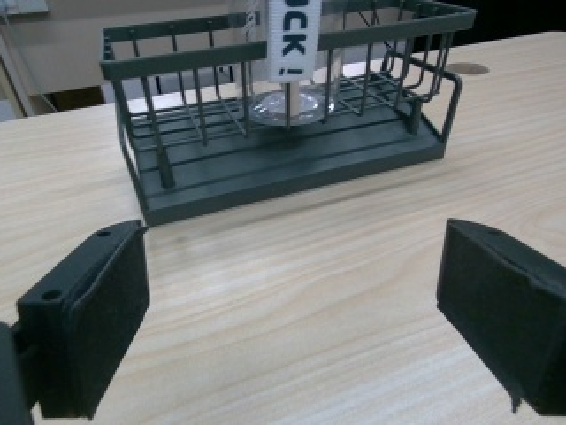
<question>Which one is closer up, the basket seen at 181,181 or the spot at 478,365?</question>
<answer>the spot at 478,365</answer>
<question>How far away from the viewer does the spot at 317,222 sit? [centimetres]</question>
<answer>25.0 centimetres</answer>
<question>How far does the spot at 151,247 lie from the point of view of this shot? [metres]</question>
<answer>0.231 metres</answer>
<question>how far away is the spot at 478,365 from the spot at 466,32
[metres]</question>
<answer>1.575 metres</answer>
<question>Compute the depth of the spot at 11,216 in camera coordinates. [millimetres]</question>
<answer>257 millimetres</answer>
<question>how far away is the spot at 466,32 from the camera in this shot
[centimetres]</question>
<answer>143.8 centimetres</answer>
